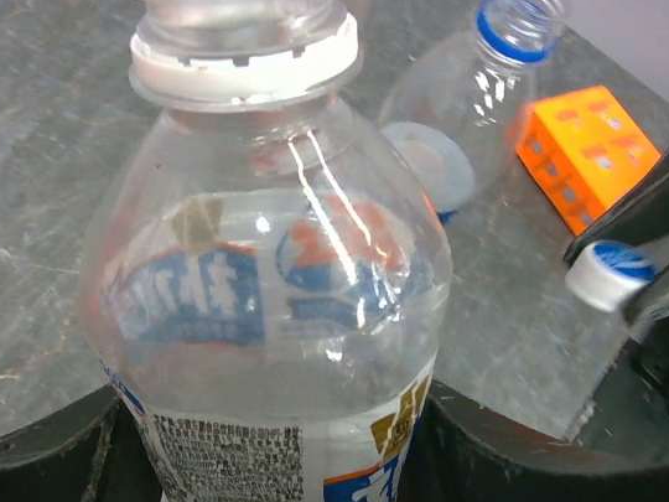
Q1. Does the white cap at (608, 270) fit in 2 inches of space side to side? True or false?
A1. true

